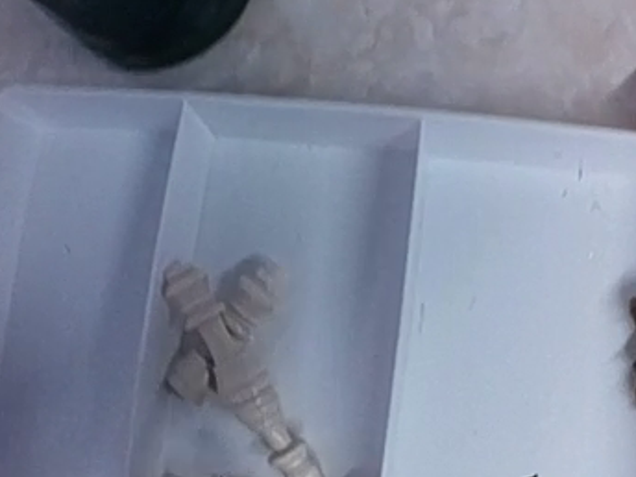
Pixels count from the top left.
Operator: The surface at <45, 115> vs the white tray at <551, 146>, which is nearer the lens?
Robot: The white tray at <551, 146>
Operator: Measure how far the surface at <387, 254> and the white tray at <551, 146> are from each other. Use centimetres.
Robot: ~6.7 cm
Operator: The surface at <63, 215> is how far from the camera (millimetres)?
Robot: ~249 mm
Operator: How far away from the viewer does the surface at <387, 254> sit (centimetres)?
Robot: ~22.6 cm
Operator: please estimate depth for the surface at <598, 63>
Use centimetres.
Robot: ~22.9 cm
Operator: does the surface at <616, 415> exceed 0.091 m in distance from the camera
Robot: Yes
